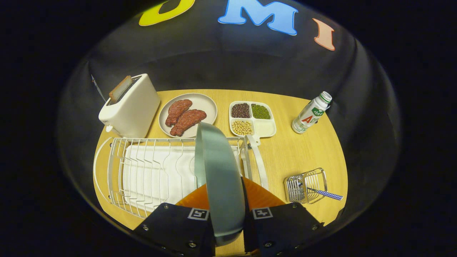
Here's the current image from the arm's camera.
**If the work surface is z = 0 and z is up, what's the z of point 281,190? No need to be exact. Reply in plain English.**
Its height is 0 mm.

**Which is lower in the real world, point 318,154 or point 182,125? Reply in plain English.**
It's point 318,154.

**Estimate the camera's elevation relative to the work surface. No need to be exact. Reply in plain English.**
It's 309 mm up.

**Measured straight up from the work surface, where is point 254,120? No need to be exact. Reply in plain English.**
Its height is 18 mm.

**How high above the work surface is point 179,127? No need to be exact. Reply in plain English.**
Its height is 23 mm.

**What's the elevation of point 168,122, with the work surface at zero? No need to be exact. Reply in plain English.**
Its height is 21 mm.

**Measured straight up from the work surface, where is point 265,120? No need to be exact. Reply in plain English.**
It's 19 mm up.

